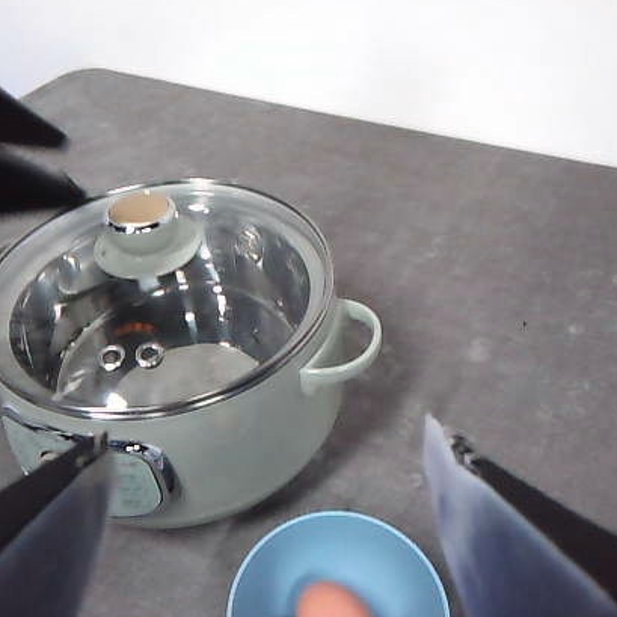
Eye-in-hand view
**Question:** If the image were flipped so that up becomes down, which side of the lid would the egg located at (x=331, y=613) be on, right or left?
**Answer:** right

**Question:** Pushing it toward the image centre, which direction does the lid go: left or right?
**Answer:** right

**Question:** In a Cartesian frame with y pointing up over the image, would subtracting the y of the egg located at (x=331, y=613) from the y of the lid give a positive or negative number?
**Answer:** positive

